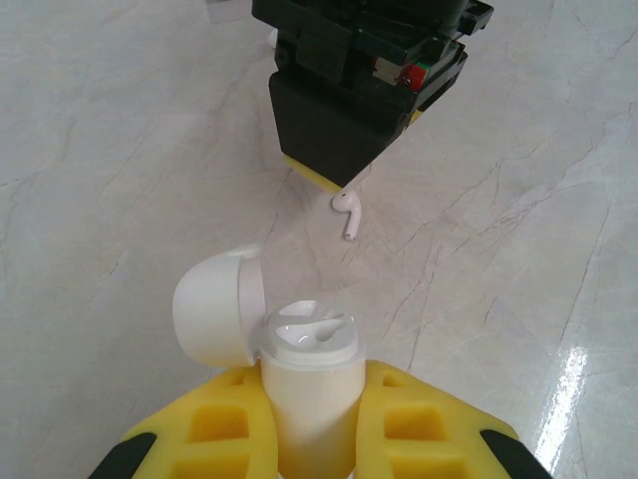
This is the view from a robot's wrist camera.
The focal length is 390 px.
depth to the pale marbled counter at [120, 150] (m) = 0.28
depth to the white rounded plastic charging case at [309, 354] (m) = 0.07
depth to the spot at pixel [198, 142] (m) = 0.28
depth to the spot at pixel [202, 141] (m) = 0.28
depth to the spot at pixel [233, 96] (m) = 0.30
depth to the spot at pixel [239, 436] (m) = 0.07
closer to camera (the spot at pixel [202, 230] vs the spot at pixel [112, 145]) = spot at pixel [202, 230]
